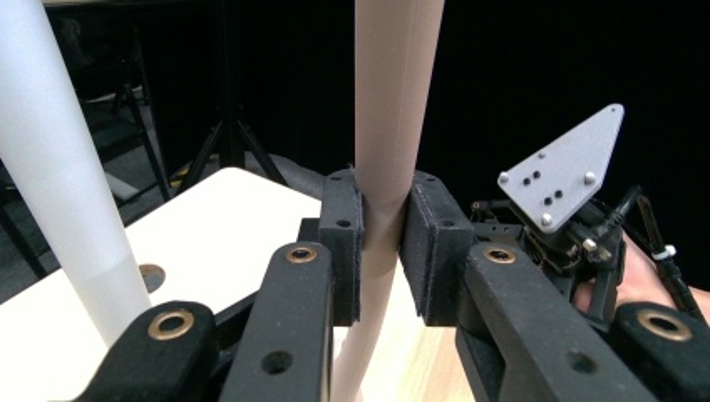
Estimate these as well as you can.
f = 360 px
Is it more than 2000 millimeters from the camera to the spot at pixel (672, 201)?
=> No.
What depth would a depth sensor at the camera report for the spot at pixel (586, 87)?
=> 980 millimeters.
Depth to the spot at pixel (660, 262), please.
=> 250 millimeters.
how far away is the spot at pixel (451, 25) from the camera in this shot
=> 1036 millimeters.
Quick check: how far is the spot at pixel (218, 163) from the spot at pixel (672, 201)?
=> 1726 millimeters.
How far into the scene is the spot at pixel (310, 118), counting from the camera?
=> 1503 millimeters.
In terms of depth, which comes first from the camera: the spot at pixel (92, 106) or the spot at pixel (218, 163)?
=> The spot at pixel (92, 106).
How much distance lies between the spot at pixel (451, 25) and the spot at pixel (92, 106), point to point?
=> 1125 millimeters.
